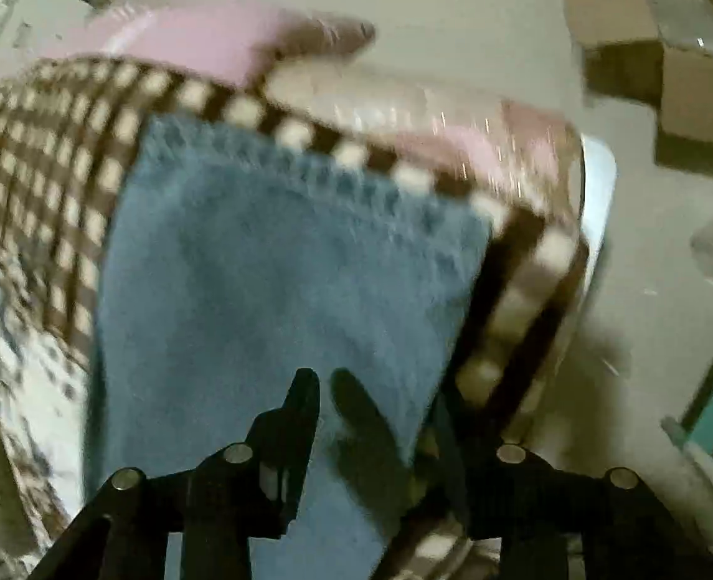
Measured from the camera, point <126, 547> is 4.9 cm away.
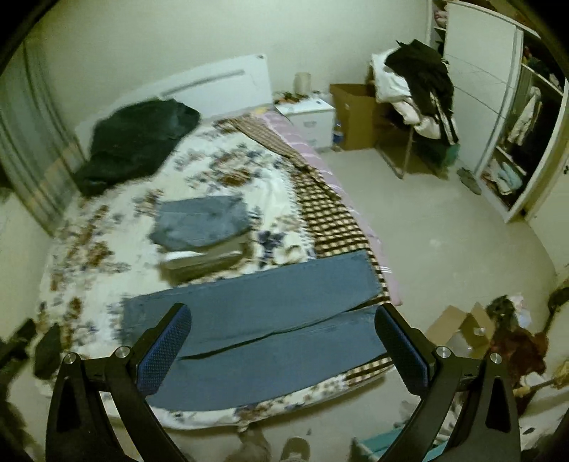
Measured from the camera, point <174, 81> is 105.3 cm away.
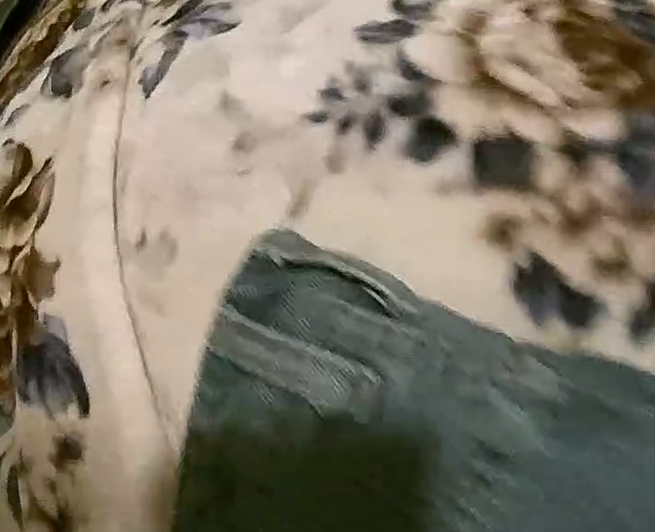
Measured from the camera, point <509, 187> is 17.8 cm away.
